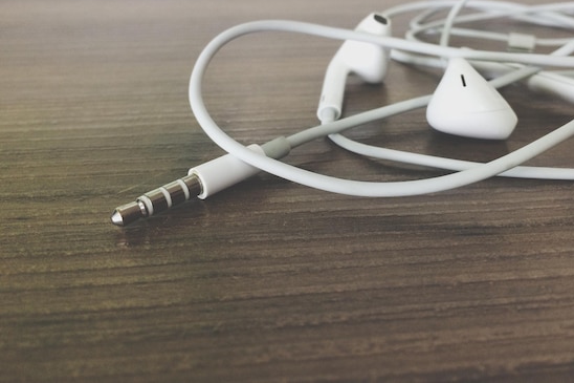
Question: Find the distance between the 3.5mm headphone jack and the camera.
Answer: Around 161 millimetres.

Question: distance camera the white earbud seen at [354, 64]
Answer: Around 201 millimetres.

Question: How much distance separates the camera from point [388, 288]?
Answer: Around 146 millimetres.

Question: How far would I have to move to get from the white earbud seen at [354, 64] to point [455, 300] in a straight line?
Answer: Around 71 millimetres.

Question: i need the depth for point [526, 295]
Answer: Around 145 millimetres.

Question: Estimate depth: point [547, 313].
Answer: Around 143 millimetres.

